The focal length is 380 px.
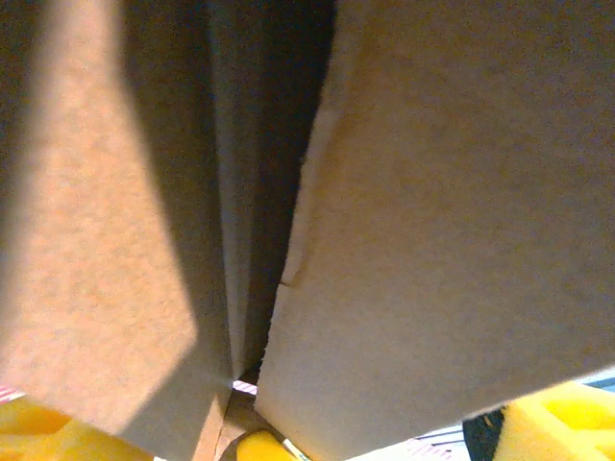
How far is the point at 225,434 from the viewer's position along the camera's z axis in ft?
0.53

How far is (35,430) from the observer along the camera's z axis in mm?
64

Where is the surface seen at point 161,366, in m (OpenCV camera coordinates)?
(-0.029, 0.027, 0.076)

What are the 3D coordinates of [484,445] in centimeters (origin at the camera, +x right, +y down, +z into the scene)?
(3.8, 4.5, 7.9)

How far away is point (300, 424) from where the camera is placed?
0.415ft

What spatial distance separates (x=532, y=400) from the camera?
6.7 centimetres

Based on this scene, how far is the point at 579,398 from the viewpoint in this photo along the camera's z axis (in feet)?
0.23

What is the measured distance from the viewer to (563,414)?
70 mm

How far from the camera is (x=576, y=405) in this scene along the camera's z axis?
0.230 feet

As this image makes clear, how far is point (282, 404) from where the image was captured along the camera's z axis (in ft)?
0.41

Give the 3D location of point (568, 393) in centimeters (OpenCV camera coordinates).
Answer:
(5.0, 3.0, 7.0)

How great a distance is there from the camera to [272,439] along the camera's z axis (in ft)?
0.52
